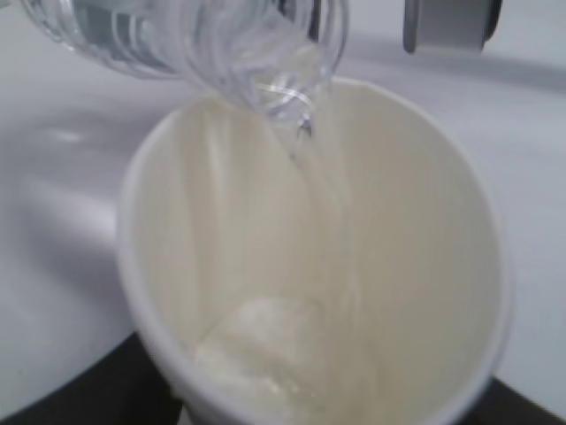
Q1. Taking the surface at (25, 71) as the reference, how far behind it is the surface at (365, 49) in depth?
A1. 54 mm

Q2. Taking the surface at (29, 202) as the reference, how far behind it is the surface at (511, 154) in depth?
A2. 43 mm

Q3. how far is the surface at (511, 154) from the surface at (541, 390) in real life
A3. 148 mm

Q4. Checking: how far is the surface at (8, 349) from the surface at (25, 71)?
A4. 238 mm

